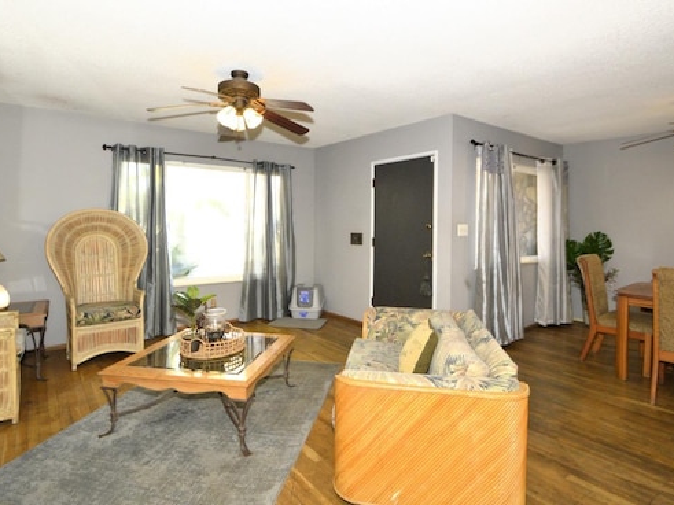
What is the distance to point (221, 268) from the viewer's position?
519 centimetres

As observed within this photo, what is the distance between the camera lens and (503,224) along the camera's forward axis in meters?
4.30

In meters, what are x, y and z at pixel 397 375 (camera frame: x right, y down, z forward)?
(0.26, 0.54, 1.69)

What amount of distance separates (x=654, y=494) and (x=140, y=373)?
273 centimetres

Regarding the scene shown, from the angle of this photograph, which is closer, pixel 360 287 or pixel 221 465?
pixel 221 465

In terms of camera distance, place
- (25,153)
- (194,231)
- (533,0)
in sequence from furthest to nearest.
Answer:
(194,231) → (25,153) → (533,0)

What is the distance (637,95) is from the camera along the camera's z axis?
10.9 ft

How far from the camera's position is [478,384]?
1567 mm

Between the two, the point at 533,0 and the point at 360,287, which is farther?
the point at 360,287

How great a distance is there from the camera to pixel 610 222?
5.10 m

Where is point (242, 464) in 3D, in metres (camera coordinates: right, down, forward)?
(-0.51, 1.14, 2.11)

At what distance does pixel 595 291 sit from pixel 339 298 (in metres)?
3.01

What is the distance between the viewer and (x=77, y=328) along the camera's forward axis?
350 cm

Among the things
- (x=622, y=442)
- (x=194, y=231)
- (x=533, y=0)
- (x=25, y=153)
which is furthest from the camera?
(x=194, y=231)

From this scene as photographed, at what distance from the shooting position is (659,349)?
283 cm

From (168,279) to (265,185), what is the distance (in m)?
1.72

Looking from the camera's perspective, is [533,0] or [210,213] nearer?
[533,0]

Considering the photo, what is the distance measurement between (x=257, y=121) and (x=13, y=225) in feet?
9.36

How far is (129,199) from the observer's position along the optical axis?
436 centimetres

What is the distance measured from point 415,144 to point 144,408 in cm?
353

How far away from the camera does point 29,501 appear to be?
1817 millimetres

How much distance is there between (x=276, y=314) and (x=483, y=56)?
3994mm

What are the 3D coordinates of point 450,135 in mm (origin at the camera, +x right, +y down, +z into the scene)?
(1162, -1194, 3944)
